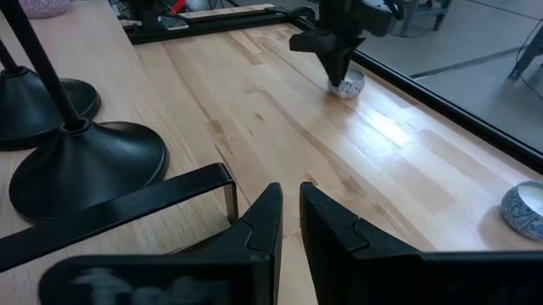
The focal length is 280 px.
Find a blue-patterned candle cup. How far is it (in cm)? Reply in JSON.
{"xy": [523, 198], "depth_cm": 28.3}
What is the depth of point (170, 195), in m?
0.09
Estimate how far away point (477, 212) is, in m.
0.31
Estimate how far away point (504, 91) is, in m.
2.29
